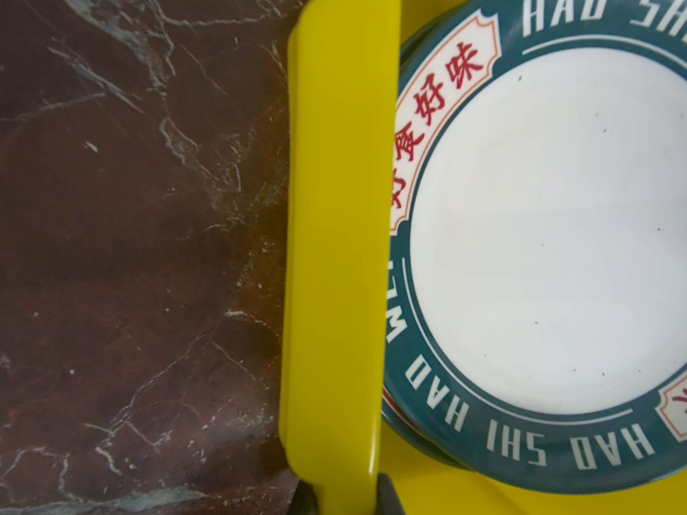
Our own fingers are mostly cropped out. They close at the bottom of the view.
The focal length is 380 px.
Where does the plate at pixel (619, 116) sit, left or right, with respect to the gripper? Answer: Right.
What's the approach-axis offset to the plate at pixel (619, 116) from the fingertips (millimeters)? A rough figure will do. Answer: 106 millimeters along the approach axis.
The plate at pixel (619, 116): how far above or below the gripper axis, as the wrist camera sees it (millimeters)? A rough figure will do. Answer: Go 73 millimeters up.
